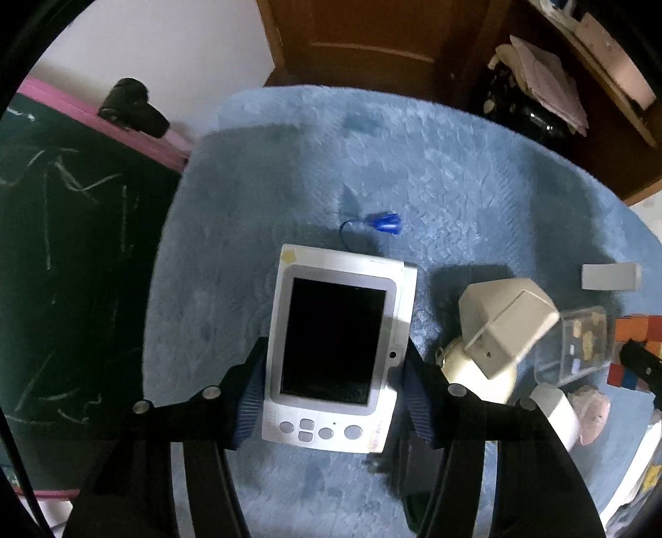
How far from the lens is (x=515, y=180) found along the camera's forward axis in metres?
0.135

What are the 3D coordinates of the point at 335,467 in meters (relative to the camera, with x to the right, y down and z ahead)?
(0.002, 0.113, 0.119)

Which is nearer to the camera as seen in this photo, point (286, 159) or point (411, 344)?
point (411, 344)

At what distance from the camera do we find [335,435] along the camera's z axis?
0.091 metres

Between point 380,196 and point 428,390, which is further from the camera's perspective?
point 380,196

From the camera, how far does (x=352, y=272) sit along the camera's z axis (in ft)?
0.319

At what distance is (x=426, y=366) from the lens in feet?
0.281

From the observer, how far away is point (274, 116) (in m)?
0.151

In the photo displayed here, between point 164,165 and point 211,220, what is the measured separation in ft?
0.648

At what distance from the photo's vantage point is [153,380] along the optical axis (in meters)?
0.131

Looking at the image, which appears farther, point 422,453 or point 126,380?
point 126,380

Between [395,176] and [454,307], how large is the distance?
8.3 centimetres

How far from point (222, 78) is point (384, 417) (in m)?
0.955

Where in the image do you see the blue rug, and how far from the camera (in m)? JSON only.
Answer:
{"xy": [455, 166], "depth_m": 0.139}

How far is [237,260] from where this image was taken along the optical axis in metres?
0.138

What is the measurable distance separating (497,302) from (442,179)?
0.082 meters

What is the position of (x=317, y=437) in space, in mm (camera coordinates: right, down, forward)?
(-6, 68, 91)

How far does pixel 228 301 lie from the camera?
0.443ft
